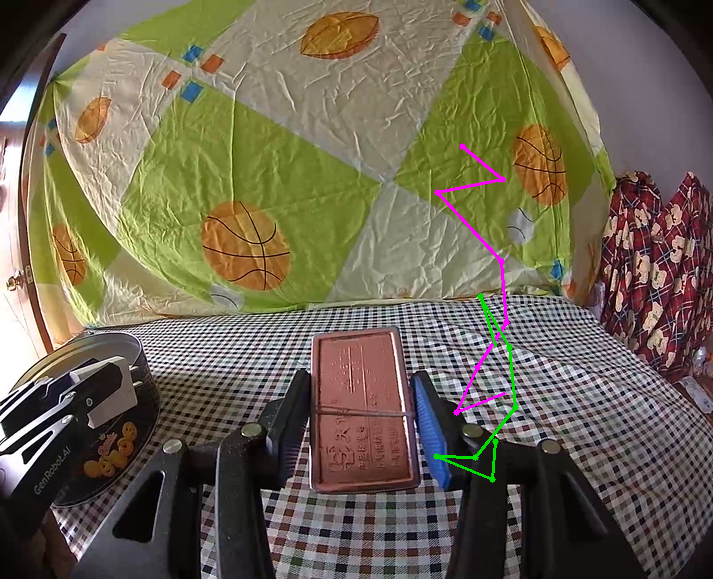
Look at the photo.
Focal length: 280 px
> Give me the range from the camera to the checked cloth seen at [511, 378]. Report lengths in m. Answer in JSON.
{"answer_m": 0.263}
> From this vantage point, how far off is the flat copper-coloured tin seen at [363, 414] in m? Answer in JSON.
{"answer_m": 0.104}
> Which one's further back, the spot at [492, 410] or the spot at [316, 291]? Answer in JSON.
{"answer": "spot at [316, 291]"}
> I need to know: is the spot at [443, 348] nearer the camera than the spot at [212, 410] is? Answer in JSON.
{"answer": false}
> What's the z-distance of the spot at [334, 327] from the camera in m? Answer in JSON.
{"answer_m": 0.412}
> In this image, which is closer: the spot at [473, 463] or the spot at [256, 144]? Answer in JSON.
{"answer": "spot at [473, 463]"}
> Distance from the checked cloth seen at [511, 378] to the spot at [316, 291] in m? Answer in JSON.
{"answer_m": 0.333}
